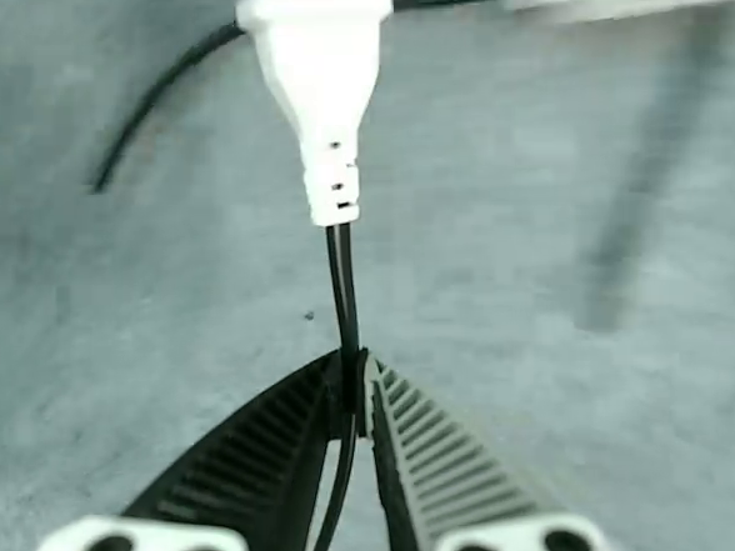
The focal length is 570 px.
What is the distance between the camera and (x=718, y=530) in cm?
20.9

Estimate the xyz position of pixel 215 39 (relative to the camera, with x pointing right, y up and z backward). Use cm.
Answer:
(-3.9, 6.0, -14.5)

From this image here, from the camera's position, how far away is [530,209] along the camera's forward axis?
158 millimetres

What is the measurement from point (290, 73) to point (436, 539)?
0.261 feet

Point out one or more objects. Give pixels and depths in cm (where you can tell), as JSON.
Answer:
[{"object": "grey desk", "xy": [574, 361], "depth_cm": 17.8}, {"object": "black cord", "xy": [344, 297]}, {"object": "white plug", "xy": [318, 96], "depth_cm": 10.5}]

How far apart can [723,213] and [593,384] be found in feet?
0.206

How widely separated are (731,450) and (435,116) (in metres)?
0.153

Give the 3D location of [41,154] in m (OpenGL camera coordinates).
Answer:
(-0.091, 0.034, -0.160)

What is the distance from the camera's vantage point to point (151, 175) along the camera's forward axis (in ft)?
0.526

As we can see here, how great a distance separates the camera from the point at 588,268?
0.538 ft

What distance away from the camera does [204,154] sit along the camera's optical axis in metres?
0.157

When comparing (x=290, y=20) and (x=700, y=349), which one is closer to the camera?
(x=290, y=20)

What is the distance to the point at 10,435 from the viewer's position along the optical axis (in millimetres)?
202

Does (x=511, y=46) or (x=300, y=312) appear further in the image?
(x=300, y=312)

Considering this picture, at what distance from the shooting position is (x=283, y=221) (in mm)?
164

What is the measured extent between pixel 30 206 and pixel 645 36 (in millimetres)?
172

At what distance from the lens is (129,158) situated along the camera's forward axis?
15.9 centimetres

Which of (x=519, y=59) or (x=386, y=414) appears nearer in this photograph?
(x=386, y=414)
